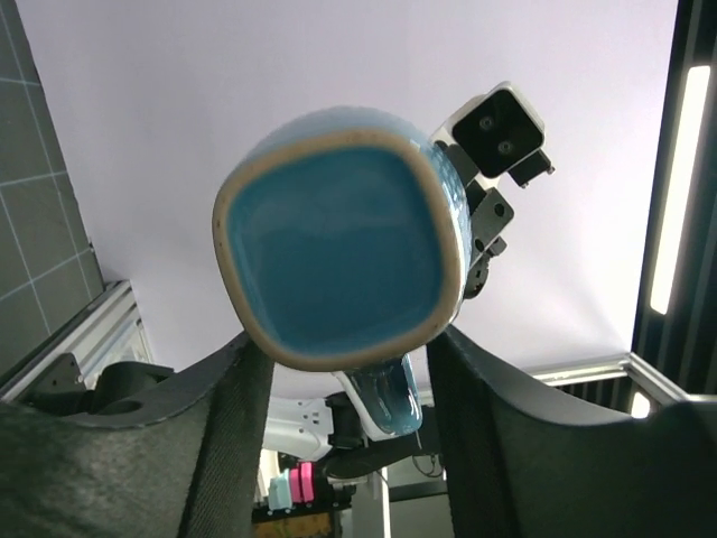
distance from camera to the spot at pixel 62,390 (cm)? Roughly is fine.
Somewhere near 51 cm.
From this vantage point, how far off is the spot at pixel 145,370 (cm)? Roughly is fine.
45 cm or so.
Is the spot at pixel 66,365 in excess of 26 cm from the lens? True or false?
true
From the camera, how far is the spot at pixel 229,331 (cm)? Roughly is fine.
77 cm from the camera.
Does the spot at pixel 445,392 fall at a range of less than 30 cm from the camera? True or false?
true
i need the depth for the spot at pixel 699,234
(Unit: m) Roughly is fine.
Its depth is about 2.14 m.
